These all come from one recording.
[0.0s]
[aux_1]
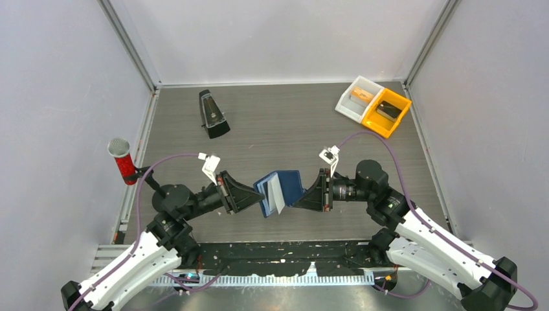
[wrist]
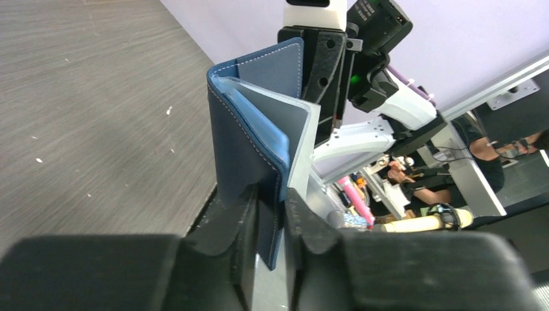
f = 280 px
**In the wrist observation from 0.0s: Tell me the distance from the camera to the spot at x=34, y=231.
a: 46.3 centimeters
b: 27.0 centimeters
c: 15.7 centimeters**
b: 27.0 centimeters

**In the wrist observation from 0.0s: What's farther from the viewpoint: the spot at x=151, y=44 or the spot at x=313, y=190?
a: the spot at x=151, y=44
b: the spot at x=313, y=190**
b: the spot at x=313, y=190

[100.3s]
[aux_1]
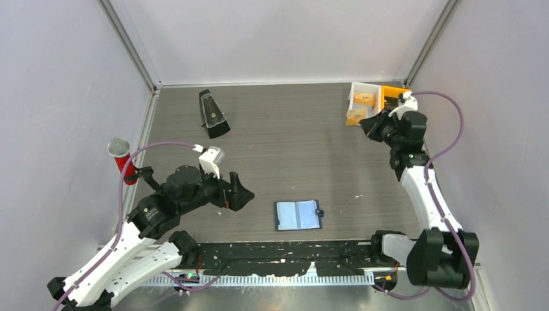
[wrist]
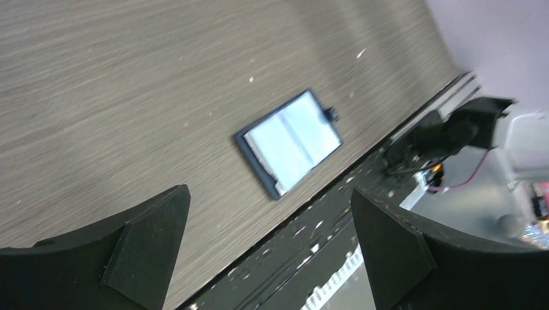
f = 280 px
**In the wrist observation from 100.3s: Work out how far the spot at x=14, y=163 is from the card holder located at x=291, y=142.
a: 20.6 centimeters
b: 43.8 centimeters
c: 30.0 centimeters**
c: 30.0 centimeters

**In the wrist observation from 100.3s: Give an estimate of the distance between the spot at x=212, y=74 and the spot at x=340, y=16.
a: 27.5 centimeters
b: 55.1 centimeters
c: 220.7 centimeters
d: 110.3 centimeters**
a: 27.5 centimeters

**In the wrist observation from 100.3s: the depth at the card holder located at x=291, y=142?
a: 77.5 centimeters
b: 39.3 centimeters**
b: 39.3 centimeters

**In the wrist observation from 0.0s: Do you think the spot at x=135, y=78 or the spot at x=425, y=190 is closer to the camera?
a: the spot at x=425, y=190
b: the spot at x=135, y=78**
b: the spot at x=135, y=78

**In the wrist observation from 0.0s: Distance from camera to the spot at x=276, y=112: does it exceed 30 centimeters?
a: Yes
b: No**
b: No

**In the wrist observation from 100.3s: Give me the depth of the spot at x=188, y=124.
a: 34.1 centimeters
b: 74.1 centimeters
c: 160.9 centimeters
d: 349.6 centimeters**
a: 34.1 centimeters

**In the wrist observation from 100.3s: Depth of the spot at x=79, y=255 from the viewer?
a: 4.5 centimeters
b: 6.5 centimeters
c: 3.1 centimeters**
b: 6.5 centimeters

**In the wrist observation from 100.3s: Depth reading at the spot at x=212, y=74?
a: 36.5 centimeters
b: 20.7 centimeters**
a: 36.5 centimeters

